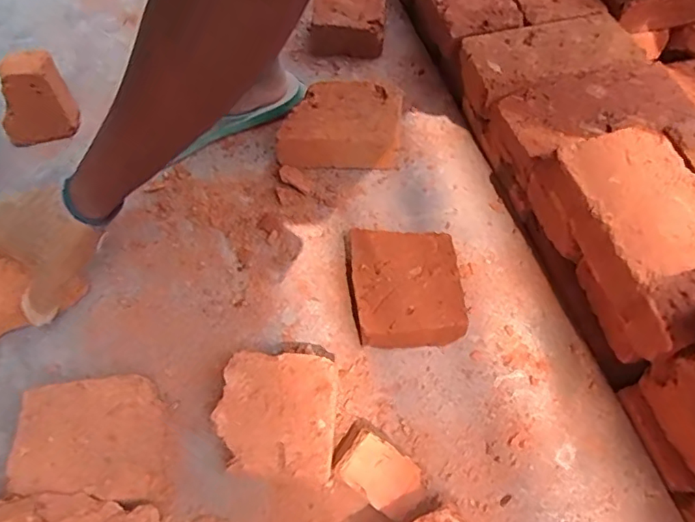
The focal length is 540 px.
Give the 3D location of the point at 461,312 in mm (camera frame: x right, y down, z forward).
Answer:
(105, 47, 493)

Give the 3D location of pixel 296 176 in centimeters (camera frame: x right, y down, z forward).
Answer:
(-6.1, -10.1, 64.4)

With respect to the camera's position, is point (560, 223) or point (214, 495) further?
point (560, 223)

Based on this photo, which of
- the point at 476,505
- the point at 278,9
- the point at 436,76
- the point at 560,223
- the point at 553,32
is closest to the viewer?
the point at 278,9

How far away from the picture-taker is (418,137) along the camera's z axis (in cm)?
69.3

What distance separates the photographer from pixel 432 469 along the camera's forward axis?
472mm

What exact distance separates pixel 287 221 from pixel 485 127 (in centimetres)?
26.1

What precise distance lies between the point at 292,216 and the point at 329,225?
0.149 feet

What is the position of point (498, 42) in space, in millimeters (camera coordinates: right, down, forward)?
(183, -265, 649)

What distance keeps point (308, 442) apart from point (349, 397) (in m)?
0.082

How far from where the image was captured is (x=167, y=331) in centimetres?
55.2

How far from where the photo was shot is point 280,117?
2.305 ft

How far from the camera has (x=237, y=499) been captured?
18.19 inches

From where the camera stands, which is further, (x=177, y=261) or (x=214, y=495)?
(x=177, y=261)

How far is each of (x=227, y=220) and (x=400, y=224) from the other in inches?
7.90

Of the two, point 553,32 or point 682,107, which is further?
point 553,32

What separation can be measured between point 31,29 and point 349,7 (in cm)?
51.7

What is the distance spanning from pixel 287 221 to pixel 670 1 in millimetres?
580

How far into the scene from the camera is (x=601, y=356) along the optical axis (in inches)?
20.33

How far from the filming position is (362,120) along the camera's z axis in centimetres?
62.5

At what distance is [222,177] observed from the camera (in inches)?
26.31

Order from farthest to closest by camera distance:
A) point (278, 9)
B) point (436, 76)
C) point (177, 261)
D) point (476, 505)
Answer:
point (436, 76), point (177, 261), point (476, 505), point (278, 9)

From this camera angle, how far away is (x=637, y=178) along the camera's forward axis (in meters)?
0.464
